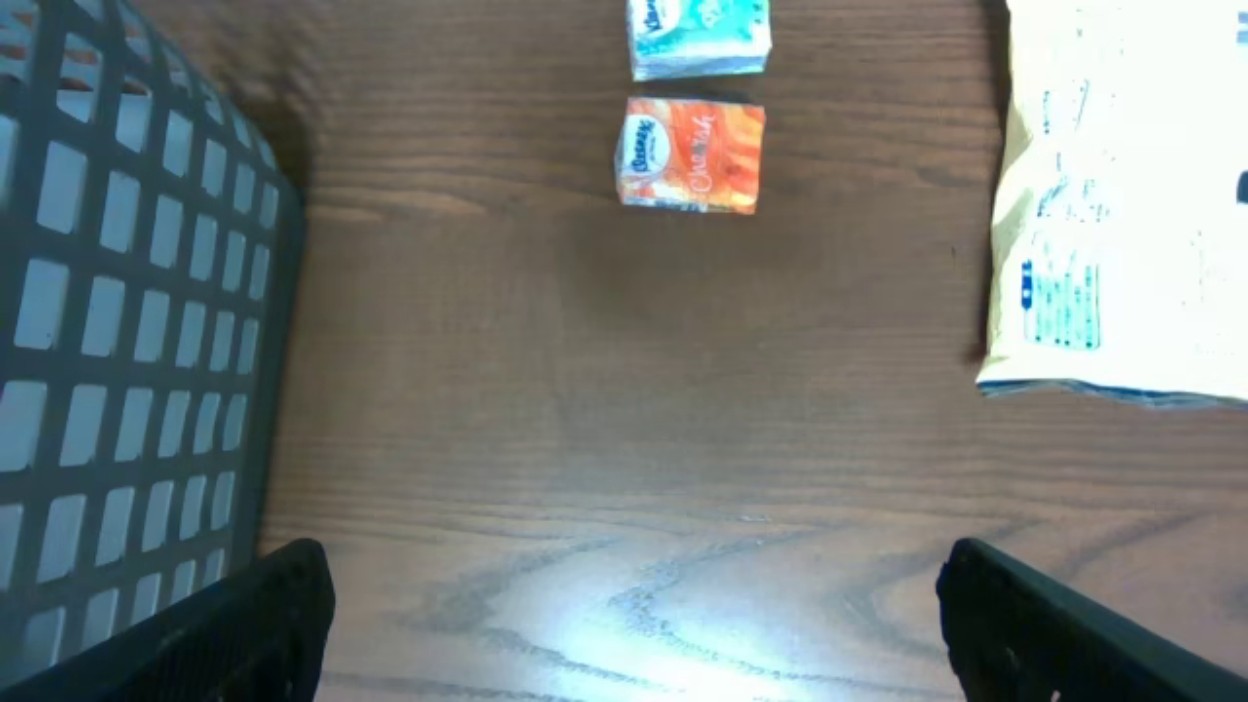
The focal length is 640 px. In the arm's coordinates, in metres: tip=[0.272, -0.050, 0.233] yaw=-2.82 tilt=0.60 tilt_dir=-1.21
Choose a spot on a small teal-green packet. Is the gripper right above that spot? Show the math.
Small teal-green packet: at (695, 38)
Spot straight below the gripper: (638, 481)
Offset right in the picture ≈ 0.029 m
Offset up in the picture ≈ 0.232 m
Picture right, in the arm's axes = (cos(yaw), sin(yaw)) = (cos(-2.82), sin(-2.82)) = (-0.949, -0.316)
Picture up, in the arm's axes = (-sin(yaw), cos(yaw)) = (0.316, -0.949)
Move = offset right * picture right + offset up * picture up = 0.029 * (-0.949, -0.316) + 0.232 * (0.316, -0.949) = (0.046, -0.229) m
New position = tip + move = (0.272, -0.050) + (0.046, -0.229) = (0.318, -0.279) m
Distance to move = sqrt(0.046^2 + (-0.229)^2) = 0.234 m
Lined up (within 0.02 m)? 0.234 >= 0.02, so no
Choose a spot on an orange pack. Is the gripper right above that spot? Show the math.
Orange pack: at (691, 139)
Spot straight below the gripper: (638, 481)
Offset right in the picture ≈ 0.026 m
Offset up in the picture ≈ 0.176 m
Picture right, in the arm's axes = (cos(yaw), sin(yaw)) = (cos(-2.82), sin(-2.82)) = (-0.949, -0.316)
Picture up, in the arm's axes = (-sin(yaw), cos(yaw)) = (0.316, -0.949)
Move = offset right * picture right + offset up * picture up = 0.026 * (-0.949, -0.316) + 0.176 * (0.316, -0.949) = (0.031, -0.175) m
New position = tip + move = (0.272, -0.050) + (0.031, -0.175) = (0.303, -0.225) m
Distance to move = sqrt(0.031^2 + (-0.175)^2) = 0.178 m
Lined up (within 0.02 m)? 0.178 >= 0.02, so no
